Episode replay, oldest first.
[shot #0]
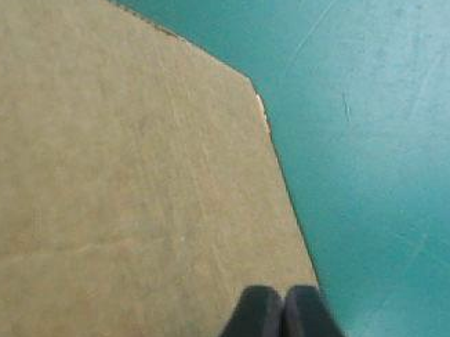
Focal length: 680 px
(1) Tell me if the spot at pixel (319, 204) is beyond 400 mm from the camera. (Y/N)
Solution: N
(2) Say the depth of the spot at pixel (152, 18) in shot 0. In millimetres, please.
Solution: 264
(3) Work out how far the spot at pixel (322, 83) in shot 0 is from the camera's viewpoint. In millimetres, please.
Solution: 243
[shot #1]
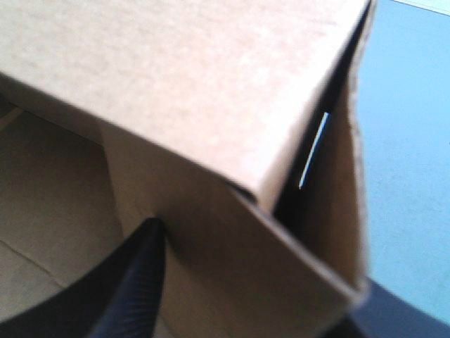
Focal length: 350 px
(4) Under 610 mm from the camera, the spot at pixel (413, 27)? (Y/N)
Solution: Y
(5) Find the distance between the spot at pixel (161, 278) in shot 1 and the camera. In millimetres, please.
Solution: 111
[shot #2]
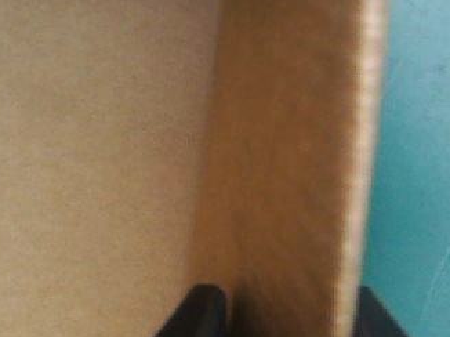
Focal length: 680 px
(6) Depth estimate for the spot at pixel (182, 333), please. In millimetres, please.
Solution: 99
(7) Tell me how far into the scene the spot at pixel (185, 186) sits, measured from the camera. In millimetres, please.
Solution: 192
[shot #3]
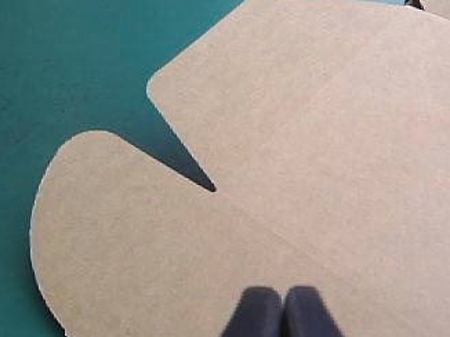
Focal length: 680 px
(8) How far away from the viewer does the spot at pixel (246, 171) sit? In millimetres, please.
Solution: 373
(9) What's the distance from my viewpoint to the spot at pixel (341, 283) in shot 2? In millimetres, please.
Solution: 88
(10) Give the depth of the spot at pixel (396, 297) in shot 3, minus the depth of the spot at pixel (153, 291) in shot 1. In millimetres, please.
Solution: 206
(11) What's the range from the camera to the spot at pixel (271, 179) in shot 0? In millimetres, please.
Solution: 231
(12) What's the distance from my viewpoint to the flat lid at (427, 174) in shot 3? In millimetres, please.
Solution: 346
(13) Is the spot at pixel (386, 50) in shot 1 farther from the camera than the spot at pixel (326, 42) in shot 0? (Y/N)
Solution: Y
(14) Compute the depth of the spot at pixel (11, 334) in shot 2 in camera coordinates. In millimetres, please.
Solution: 226
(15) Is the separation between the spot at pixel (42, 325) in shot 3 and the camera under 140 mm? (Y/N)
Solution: N
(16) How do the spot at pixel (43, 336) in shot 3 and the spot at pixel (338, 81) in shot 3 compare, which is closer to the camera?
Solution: spot at pixel (43, 336) in shot 3
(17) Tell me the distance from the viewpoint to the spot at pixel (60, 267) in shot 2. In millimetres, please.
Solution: 216
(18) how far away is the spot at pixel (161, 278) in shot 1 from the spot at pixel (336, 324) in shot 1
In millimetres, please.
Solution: 57
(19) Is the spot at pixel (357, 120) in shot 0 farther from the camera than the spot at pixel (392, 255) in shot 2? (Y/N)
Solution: Y
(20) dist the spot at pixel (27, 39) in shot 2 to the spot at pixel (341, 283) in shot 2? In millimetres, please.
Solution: 132
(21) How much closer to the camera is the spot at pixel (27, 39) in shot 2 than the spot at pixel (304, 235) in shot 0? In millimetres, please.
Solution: 55
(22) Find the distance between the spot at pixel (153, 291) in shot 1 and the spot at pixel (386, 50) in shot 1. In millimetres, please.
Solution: 383
